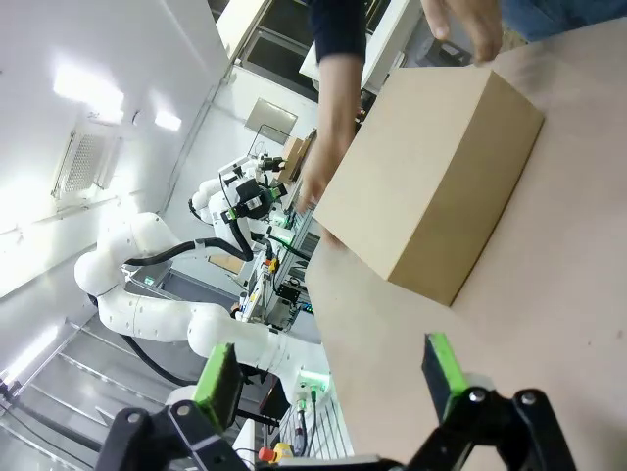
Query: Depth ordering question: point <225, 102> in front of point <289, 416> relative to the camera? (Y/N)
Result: N
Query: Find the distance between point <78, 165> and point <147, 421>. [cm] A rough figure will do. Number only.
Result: 303
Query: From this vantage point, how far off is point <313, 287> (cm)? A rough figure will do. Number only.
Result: 91
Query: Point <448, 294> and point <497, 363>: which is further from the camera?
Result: point <448, 294>
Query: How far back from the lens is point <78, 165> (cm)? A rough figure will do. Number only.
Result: 240
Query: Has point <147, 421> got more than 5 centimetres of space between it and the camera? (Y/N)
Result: Y
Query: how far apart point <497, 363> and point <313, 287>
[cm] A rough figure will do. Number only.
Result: 66
